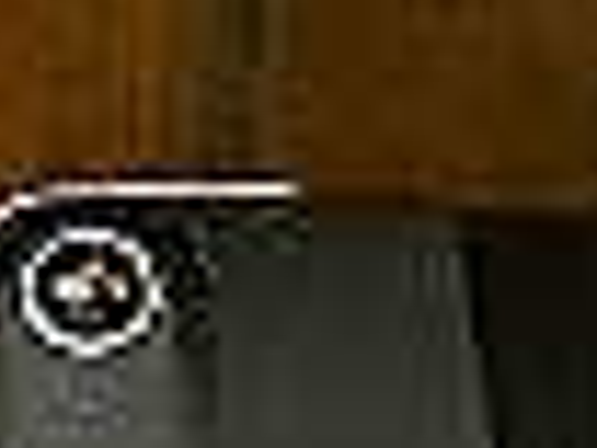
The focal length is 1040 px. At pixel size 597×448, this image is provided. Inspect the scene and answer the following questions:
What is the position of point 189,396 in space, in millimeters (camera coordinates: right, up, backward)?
(-46, -75, -470)

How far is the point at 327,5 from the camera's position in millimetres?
886

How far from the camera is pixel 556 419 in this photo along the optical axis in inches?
20.28

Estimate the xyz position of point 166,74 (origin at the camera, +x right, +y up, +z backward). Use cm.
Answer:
(-9.3, 10.9, -83.7)

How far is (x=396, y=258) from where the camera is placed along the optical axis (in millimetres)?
508

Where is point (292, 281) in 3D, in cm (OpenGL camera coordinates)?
(-0.2, -2.7, -49.8)

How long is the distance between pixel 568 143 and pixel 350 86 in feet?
0.63

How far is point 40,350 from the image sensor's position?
1.531 ft

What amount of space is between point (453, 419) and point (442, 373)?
0.075ft

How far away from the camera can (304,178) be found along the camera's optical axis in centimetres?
82.8

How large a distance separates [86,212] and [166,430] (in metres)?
0.10

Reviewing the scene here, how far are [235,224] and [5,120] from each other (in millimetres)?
348

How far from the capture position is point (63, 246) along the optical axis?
1.563ft

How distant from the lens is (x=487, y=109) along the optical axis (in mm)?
883

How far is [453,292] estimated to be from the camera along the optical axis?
0.50 metres

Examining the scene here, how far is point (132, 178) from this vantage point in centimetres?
80.2
